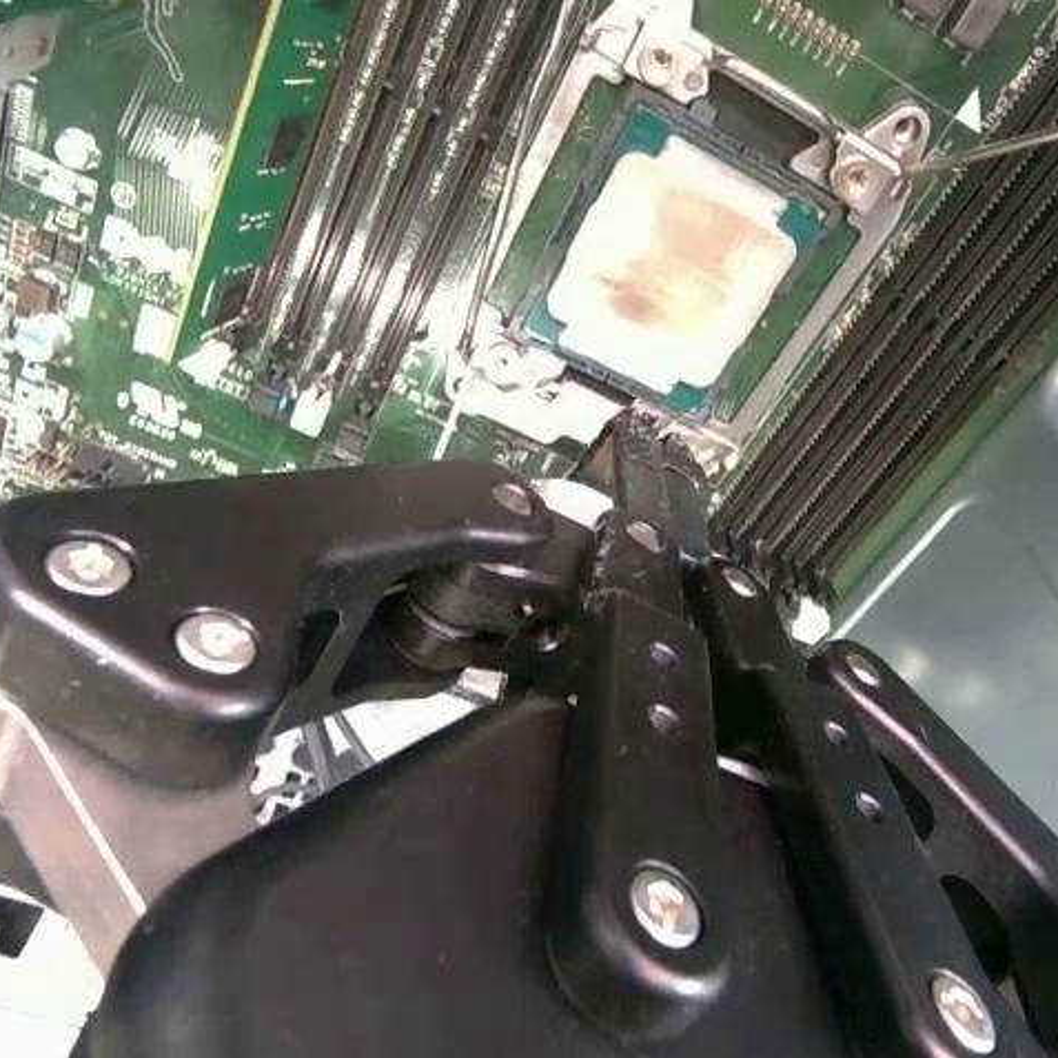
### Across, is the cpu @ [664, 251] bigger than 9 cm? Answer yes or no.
No.

